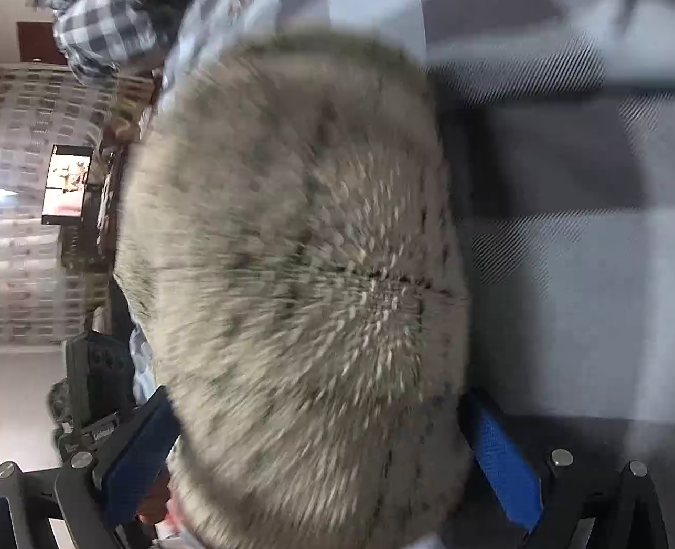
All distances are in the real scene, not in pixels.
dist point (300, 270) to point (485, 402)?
81 mm
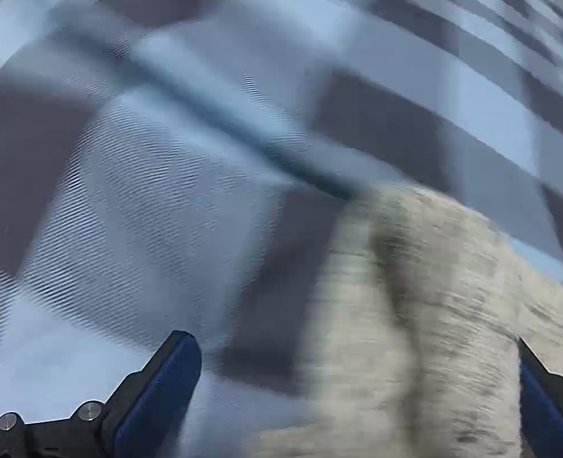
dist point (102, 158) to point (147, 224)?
27 mm
